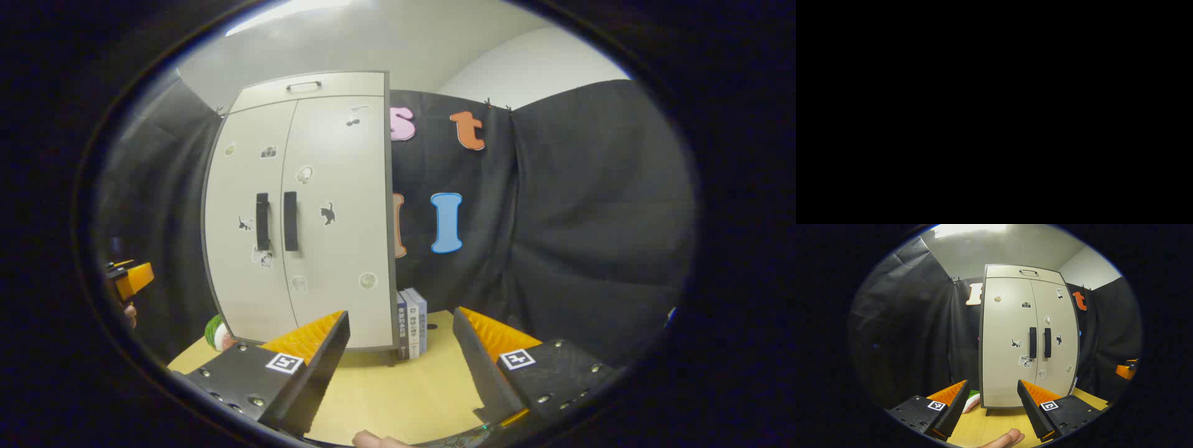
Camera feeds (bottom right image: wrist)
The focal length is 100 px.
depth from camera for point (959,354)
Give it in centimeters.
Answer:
Its depth is about 86.0 cm.
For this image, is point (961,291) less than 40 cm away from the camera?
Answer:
Nope.
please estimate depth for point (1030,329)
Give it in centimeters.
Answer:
Around 38.4 cm.
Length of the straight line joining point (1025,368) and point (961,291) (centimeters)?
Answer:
Straight line: 99.4 cm.
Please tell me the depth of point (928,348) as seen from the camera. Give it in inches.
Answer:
The depth is 23.5 in.
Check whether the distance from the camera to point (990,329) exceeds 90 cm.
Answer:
Nope.
